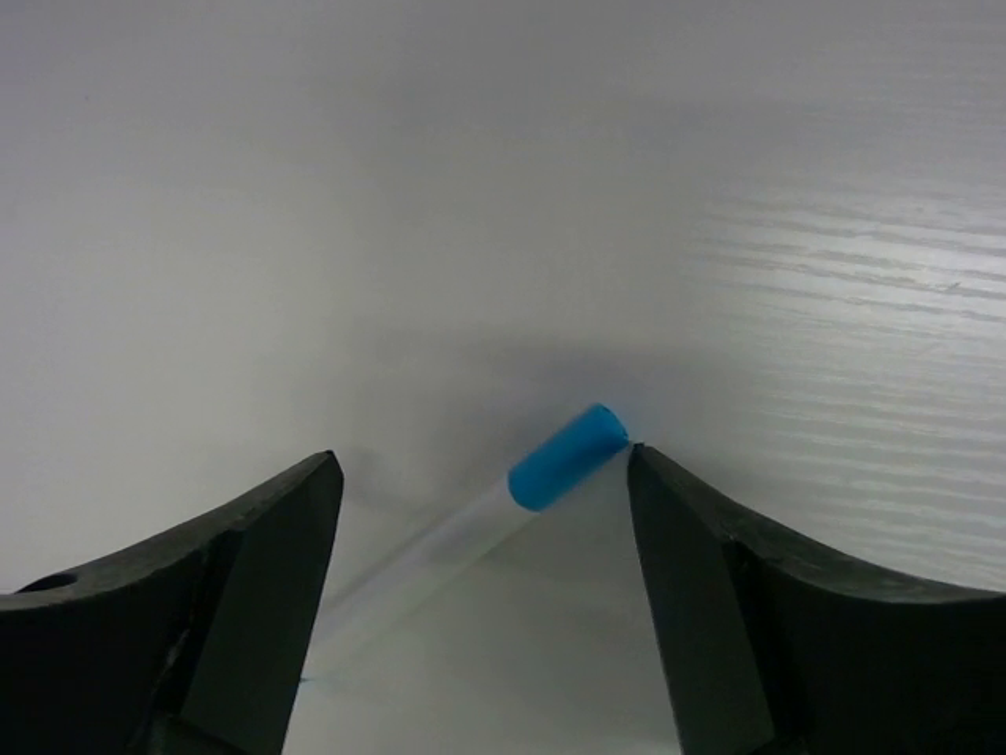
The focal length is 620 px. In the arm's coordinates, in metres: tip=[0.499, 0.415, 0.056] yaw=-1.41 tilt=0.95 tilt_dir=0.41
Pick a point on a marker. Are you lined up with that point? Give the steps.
Marker: pixel (445, 549)
Spot straight below the gripper: (502, 457)
Gap right in the image ~ -0.015 m
Gap up in the image ~ -0.024 m
Image right, in the arm's axes = (cos(yaw), sin(yaw)) = (cos(-1.41), sin(-1.41)) = (0.160, -0.987)
Image up, in the arm's axes = (-sin(yaw), cos(yaw)) = (0.987, 0.160)
Move = gap right * image right + gap up * image up = -0.015 * (0.160, -0.987) + (-0.024) * (0.987, 0.160) = (-0.026, 0.011) m
Target = tip + move = (0.499, 0.415) + (-0.026, 0.011) = (0.473, 0.426) m
Length of the move = sqrt((-0.026)**2 + 0.011**2) = 0.028 m
Lined up (within 0.02 m)? 0.028 >= 0.02, so no
